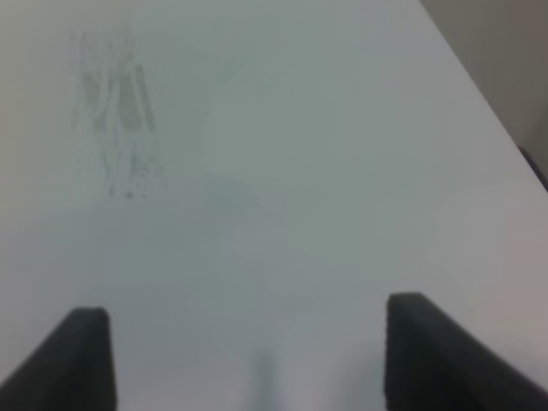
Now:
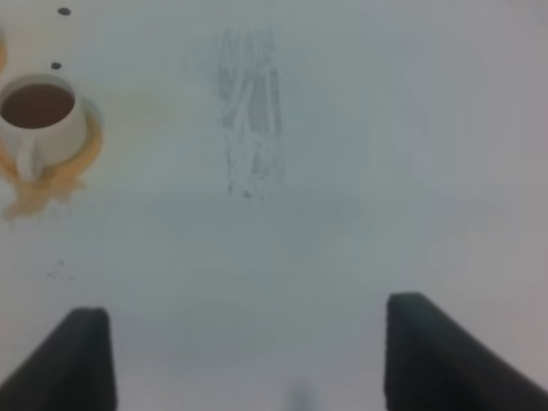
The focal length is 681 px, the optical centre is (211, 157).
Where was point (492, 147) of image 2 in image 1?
[354, 107]
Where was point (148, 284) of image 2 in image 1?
[40, 305]
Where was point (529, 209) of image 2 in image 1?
[395, 160]
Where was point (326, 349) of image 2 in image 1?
[229, 331]
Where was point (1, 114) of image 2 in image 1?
out of view
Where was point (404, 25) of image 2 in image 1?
[256, 4]
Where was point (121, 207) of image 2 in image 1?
[0, 231]
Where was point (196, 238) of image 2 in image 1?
[84, 249]
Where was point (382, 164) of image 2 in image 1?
[256, 141]
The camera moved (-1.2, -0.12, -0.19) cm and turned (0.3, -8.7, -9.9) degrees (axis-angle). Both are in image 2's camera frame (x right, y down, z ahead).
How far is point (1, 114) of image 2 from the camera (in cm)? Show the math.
In image 1: out of view, so can't triangulate
Depth by eye ≈ 41.6 cm
